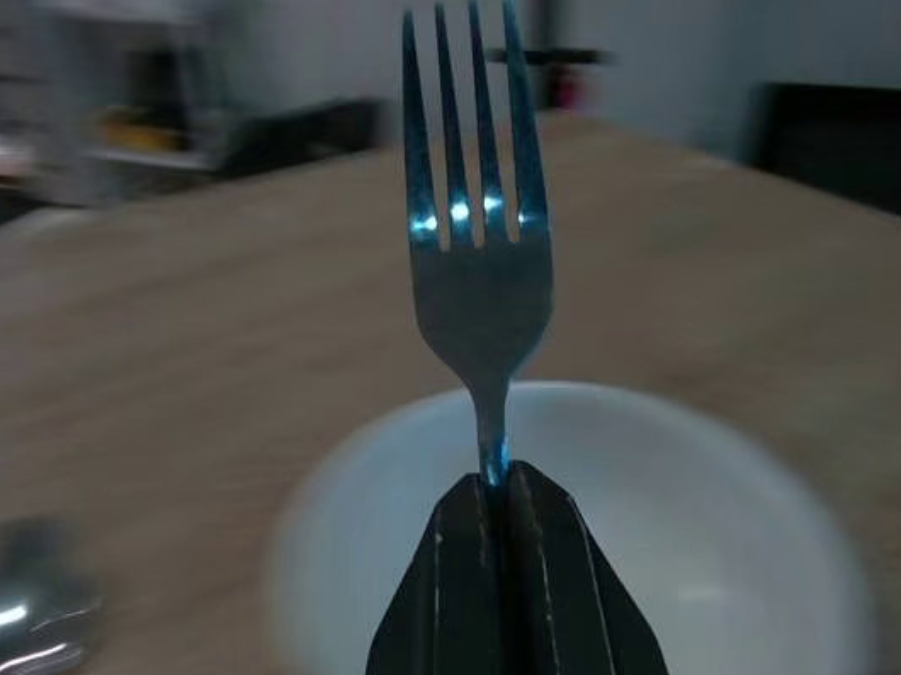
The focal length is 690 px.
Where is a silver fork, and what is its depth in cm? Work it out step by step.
Location: (480, 294)
Opposite edges: (409, 250), (548, 238)
Span in the image = √((548 - 409)² + (250 - 238)²) = 140 px
True span ≈ 2.4 cm
Distance from the camera = focal length × true span / span in the image = 690 × 2.4 / 140 = 11.8 cm
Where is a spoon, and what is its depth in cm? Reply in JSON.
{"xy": [19, 635], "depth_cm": 23.3}
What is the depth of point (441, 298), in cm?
11.9
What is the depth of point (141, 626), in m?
0.235
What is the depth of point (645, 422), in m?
0.251
